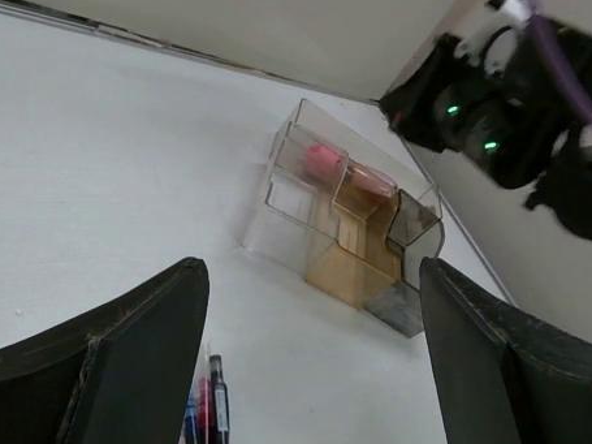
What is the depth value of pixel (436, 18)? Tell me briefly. Pixel (436, 18) is at a depth of 34.5 in.
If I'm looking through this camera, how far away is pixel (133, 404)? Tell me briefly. The camera is separated from pixel (133, 404) by 3.8 in.
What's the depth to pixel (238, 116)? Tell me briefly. Relative to the camera, pixel (238, 116) sits at a depth of 25.9 in.
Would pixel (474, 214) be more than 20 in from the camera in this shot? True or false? true
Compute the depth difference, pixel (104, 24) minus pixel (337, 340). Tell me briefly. Relative to the camera, pixel (104, 24) is deeper than pixel (337, 340) by 5.2 in.
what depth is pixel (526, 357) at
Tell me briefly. From the lens, pixel (526, 357) is about 2.8 in away.
